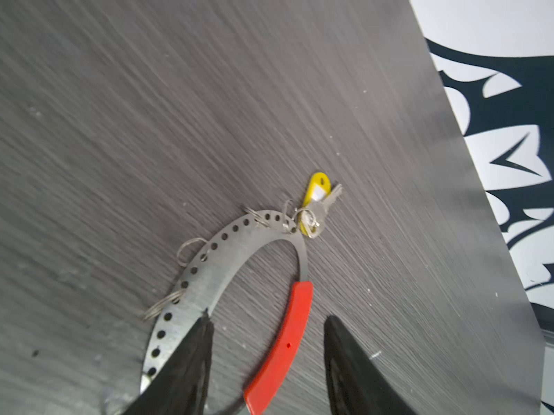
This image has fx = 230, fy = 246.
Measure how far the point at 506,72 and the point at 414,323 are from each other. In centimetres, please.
32.9 cm

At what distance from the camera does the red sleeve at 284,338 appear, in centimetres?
15.9 cm

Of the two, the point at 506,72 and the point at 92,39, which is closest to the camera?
the point at 92,39

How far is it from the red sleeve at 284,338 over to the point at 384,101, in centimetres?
23.2 cm

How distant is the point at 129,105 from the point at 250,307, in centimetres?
12.8 cm

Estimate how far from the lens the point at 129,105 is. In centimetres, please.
11.2 cm

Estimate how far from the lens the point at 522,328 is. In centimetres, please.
53.3 cm

